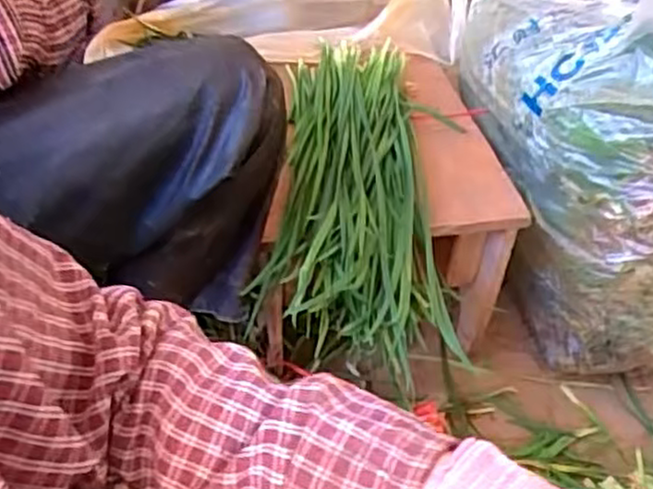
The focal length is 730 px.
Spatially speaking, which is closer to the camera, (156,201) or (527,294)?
(156,201)

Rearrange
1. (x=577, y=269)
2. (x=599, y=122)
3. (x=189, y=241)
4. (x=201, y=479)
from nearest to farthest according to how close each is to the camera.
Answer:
(x=201, y=479) < (x=189, y=241) < (x=599, y=122) < (x=577, y=269)

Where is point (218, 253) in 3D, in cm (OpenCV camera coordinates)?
(-11.0, 0.9, 75.2)

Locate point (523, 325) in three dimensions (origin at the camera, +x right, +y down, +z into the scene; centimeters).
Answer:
(29.5, 12.1, 109.0)

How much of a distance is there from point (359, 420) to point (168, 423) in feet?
0.317

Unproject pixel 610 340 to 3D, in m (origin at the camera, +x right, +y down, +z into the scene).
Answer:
(0.357, 0.122, 0.911)

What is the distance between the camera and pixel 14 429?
0.906 ft

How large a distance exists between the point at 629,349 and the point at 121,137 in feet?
2.175

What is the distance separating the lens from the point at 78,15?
2.268 ft

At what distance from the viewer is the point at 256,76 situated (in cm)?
64.1

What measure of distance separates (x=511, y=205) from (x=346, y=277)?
246 millimetres

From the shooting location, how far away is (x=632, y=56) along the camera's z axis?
0.814 meters

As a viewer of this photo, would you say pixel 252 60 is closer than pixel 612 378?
Yes

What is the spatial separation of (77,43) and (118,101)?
133mm

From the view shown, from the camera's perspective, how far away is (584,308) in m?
0.908

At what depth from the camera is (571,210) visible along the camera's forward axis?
881 millimetres

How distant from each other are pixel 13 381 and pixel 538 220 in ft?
2.490

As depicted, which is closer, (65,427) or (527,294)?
(65,427)

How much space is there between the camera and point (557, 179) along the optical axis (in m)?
0.880

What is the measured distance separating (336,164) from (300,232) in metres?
0.105

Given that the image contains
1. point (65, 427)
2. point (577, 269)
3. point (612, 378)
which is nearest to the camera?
point (65, 427)

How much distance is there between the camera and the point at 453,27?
1.132m

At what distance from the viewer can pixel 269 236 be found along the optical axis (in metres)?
0.802
